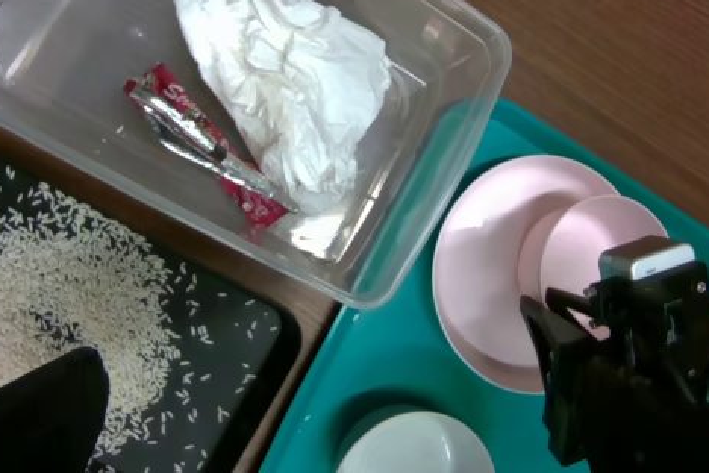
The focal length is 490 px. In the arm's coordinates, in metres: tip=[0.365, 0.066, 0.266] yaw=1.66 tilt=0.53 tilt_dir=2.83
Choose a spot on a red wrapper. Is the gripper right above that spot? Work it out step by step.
Red wrapper: at (262, 209)
Going straight down, the gripper lands at: (271, 272)
Gap right in the image ≈ 0.000 m
Gap up in the image ≈ 0.033 m
Image right, in the arm's axes = (cos(yaw), sin(yaw)) = (cos(1.66), sin(1.66)) = (-0.089, 0.996)
Image up, in the arm's axes = (-sin(yaw), cos(yaw)) = (-0.996, -0.089)
Move = gap right × image right + gap up × image up = 0.000 × (-0.089, 0.996) + 0.033 × (-0.996, -0.089) = (-0.033, -0.003) m
New position = tip + move = (0.365, 0.066) + (-0.033, -0.003) = (0.332, 0.063) m
Length of the move = √((-0.033)² + (-0.003)²) = 0.033 m
Lined up (within 0.02 m)? 0.033 ≥ 0.02, so no
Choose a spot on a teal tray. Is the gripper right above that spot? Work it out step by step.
Teal tray: at (388, 364)
Going straight down, the gripper lands at: (271, 272)
Gap right in the image ≈ 0.098 m
Gap up in the image ≈ -0.084 m
Image right, in the arm's axes = (cos(yaw), sin(yaw)) = (cos(1.66), sin(1.66)) = (-0.089, 0.996)
Image up, in the arm's axes = (-sin(yaw), cos(yaw)) = (-0.996, -0.089)
Move = gap right × image right + gap up × image up = 0.098 × (-0.089, 0.996) + (-0.084) × (-0.996, -0.089) = (0.075, 0.105) m
New position = tip + move = (0.365, 0.066) + (0.075, 0.105) = (0.440, 0.171) m
Length of the move = √(0.075² + 0.105²) = 0.129 m
Lined up (within 0.02 m)? 0.129 ≥ 0.02, so no
